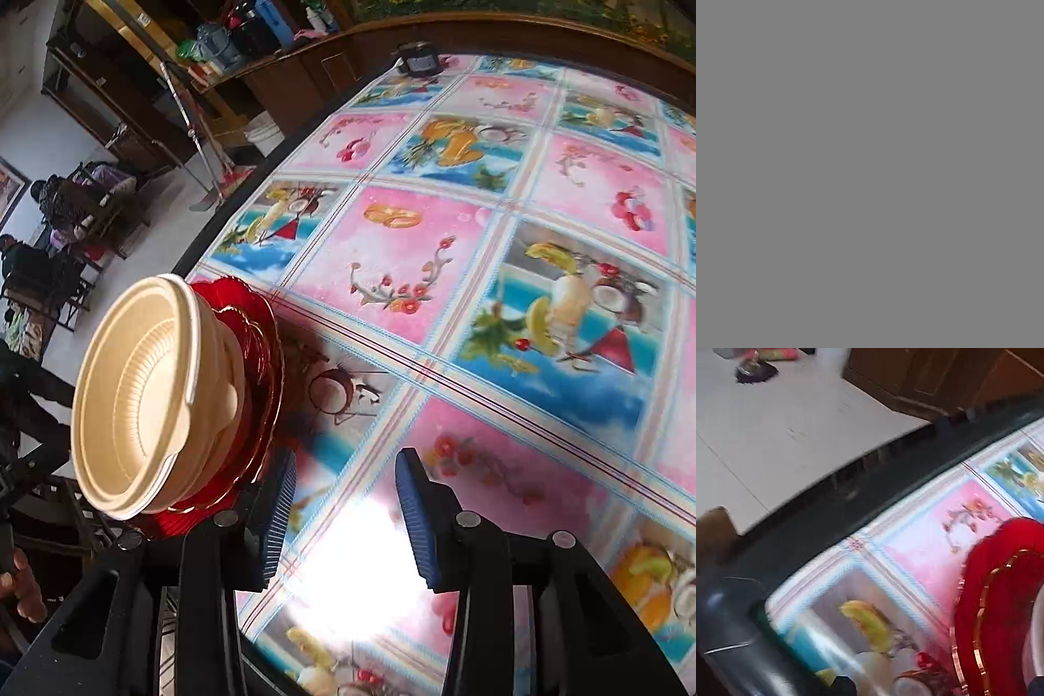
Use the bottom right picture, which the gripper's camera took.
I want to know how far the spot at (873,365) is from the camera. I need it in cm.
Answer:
159.6cm
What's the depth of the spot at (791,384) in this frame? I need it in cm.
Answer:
164.7cm
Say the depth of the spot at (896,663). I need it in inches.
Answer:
6.6in
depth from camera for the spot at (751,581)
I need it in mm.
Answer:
181mm
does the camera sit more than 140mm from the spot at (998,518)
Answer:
Yes
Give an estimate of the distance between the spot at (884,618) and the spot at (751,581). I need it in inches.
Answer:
3.4in
